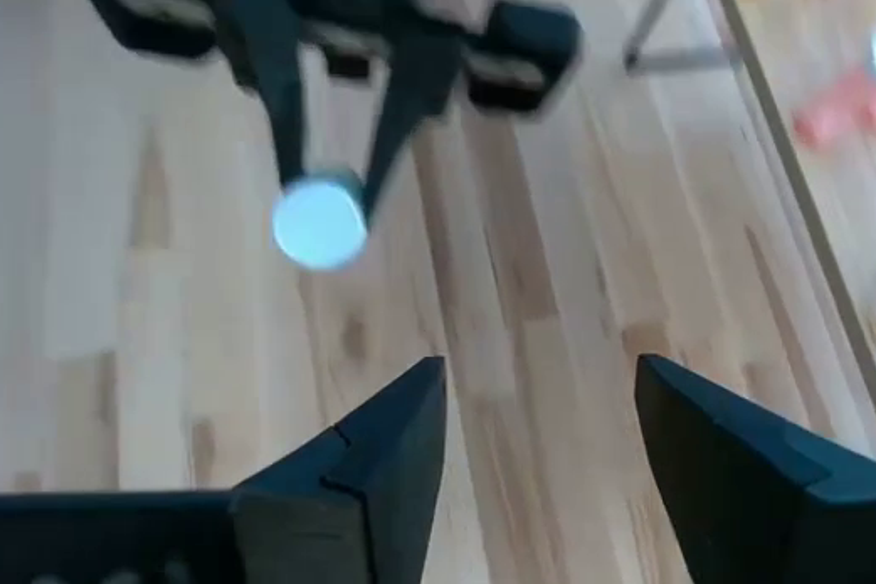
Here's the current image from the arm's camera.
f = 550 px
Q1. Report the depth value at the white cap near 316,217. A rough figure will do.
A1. Looks like 16 centimetres.

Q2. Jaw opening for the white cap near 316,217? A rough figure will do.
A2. I'd say 3 centimetres.

